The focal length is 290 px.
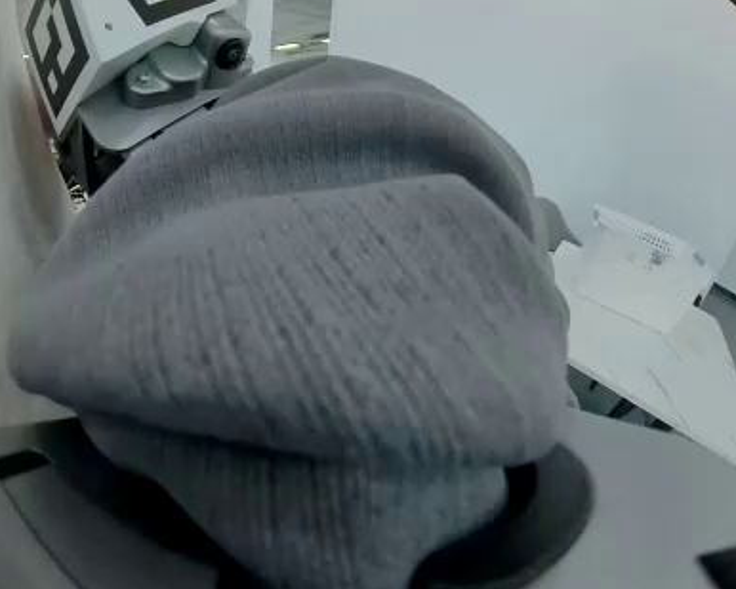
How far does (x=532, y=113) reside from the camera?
1542 millimetres

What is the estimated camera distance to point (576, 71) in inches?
48.11

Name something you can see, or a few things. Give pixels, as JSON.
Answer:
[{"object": "basket", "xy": [641, 256]}, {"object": "garment", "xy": [302, 326]}]

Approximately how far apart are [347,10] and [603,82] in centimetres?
261.9

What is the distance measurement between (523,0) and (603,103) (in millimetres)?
899

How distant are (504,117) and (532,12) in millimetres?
770

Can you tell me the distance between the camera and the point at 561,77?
1.304 metres

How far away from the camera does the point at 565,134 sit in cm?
146.1

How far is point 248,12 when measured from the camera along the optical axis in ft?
6.417

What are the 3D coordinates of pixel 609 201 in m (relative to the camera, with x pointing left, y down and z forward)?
(-1.516, -0.519, 1.435)

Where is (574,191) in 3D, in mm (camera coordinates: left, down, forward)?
(-1362, -620, 1570)

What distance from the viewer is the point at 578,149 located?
1445 millimetres

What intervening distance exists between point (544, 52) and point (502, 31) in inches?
14.00

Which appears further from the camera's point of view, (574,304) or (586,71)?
(586,71)

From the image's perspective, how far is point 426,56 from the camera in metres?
1.871

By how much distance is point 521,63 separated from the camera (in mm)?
1426
